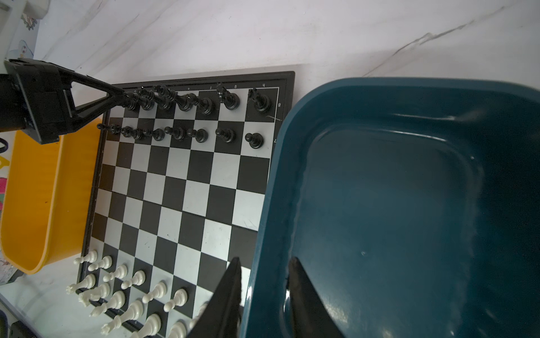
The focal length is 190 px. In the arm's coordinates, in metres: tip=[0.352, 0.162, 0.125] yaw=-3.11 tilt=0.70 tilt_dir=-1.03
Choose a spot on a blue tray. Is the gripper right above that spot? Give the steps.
Blue tray: pixel (402, 201)
Where the gripper would land: (300, 226)
Offset right in the picture ≈ 0.090 m
Offset up in the picture ≈ 0.025 m
Picture right, in the arm's axes = (cos(yaw), sin(yaw)) = (cos(-3.11), sin(-3.11)) = (-1.000, -0.032)
Picture up, in the arm's axes = (-sin(yaw), cos(yaw)) = (0.032, -1.000)
Move = offset right × picture right + offset up × picture up = 0.090 × (-1.000, -0.032) + 0.025 × (0.032, -1.000) = (-0.089, -0.028) m
Target = tip + move = (0.352, 0.162) + (-0.089, -0.028) = (0.263, 0.134) m
Distance to move = √((-0.089)² + (-0.028)²) = 0.093 m
Lined up (within 0.02 m)? 0.093 ≥ 0.02, so no
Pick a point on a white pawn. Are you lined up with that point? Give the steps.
White pawn: pixel (87, 283)
Where the gripper would land: (300, 226)
Offset right in the picture ≈ -0.311 m
Offset up in the picture ≈ -0.094 m
Picture right, in the arm's axes = (cos(yaw), sin(yaw)) = (cos(-3.11), sin(-3.11)) = (-1.000, -0.032)
Picture up, in the arm's axes = (-sin(yaw), cos(yaw)) = (0.032, -1.000)
Move = offset right × picture right + offset up × picture up = -0.311 × (-1.000, -0.032) + (-0.094) × (0.032, -1.000) = (0.308, 0.104) m
Target = tip + move = (0.352, 0.162) + (0.308, 0.104) = (0.660, 0.266) m
Distance to move = √(0.308² + 0.104²) = 0.325 m
Lined up (within 0.02 m)? 0.325 ≥ 0.02, so no
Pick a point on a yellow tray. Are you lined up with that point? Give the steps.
Yellow tray: pixel (57, 228)
Where the gripper would land: (300, 226)
Offset right in the picture ≈ -0.338 m
Offset up in the picture ≈ -0.017 m
Picture right, in the arm's axes = (cos(yaw), sin(yaw)) = (cos(-3.11), sin(-3.11)) = (-1.000, -0.032)
Picture up, in the arm's axes = (-sin(yaw), cos(yaw)) = (0.032, -1.000)
Move = offset right × picture right + offset up × picture up = -0.338 × (-1.000, -0.032) + (-0.017) × (0.032, -1.000) = (0.337, 0.028) m
Target = tip + move = (0.352, 0.162) + (0.337, 0.028) = (0.689, 0.190) m
Distance to move = √(0.337² + 0.028²) = 0.338 m
Lined up (within 0.02 m)? 0.338 ≥ 0.02, so no
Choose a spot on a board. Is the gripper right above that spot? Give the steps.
Board: pixel (177, 198)
Where the gripper would land: (300, 226)
Offset right in the picture ≈ -0.151 m
Offset up in the picture ≈ 0.024 m
Picture right, in the arm's axes = (cos(yaw), sin(yaw)) = (cos(-3.11), sin(-3.11)) = (-1.000, -0.032)
Picture up, in the arm's axes = (-sin(yaw), cos(yaw)) = (0.032, -1.000)
Move = offset right × picture right + offset up × picture up = -0.151 × (-1.000, -0.032) + 0.024 × (0.032, -1.000) = (0.152, -0.019) m
Target = tip + move = (0.352, 0.162) + (0.152, -0.019) = (0.504, 0.143) m
Distance to move = √(0.152² + (-0.019)²) = 0.153 m
Lined up (within 0.02 m)? 0.153 ≥ 0.02, so no
